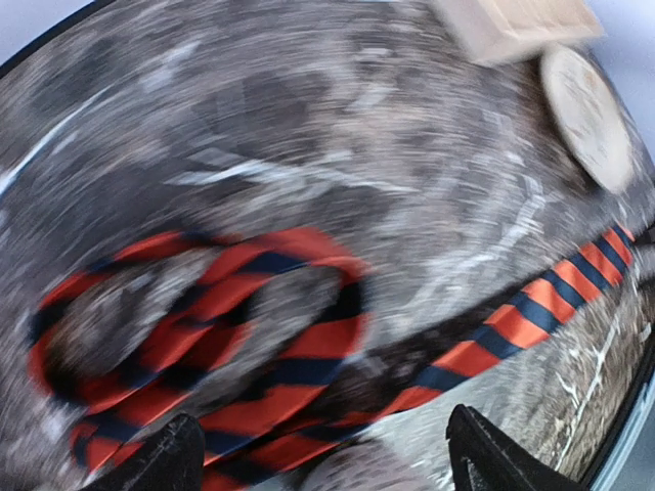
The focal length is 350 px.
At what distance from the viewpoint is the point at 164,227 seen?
20.4 centimetres

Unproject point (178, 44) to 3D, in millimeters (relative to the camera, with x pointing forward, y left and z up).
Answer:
(218, 105, 151)

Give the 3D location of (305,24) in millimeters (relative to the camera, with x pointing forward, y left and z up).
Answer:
(249, 11, 183)

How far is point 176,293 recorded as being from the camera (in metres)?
0.202

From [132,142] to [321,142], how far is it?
0.131m

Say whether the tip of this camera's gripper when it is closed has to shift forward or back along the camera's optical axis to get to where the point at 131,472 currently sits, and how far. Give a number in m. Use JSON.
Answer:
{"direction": "back", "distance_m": 0.034}

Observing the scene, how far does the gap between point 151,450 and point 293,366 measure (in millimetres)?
151

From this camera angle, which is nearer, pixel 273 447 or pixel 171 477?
pixel 171 477

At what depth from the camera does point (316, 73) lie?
0.807 feet

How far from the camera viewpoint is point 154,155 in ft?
0.678

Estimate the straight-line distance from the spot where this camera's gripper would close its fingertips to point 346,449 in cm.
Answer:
14.7

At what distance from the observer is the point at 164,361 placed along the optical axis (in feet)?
0.611

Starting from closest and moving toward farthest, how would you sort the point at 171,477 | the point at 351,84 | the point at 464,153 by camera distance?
the point at 171,477 → the point at 351,84 → the point at 464,153

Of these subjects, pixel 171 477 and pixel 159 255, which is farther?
pixel 159 255

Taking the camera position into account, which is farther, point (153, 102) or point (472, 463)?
point (153, 102)

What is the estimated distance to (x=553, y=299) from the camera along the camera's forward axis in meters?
0.278

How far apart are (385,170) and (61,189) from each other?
228 mm

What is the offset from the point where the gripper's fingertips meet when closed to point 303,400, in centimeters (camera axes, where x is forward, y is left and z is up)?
(11.4, 1.2, -4.3)

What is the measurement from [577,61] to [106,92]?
1.774ft

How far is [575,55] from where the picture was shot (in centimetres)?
33.6

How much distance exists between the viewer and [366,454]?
8.00 inches

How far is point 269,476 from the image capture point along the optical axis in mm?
188

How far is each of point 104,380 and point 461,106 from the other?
0.351 metres

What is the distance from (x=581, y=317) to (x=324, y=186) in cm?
31.6

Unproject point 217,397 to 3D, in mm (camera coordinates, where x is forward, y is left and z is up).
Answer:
(201, 64, -95)

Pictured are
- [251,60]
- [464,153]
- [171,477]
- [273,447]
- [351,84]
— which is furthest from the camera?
[464,153]

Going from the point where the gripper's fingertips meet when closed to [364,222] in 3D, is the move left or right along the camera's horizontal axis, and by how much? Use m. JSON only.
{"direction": "right", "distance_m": 0.029}
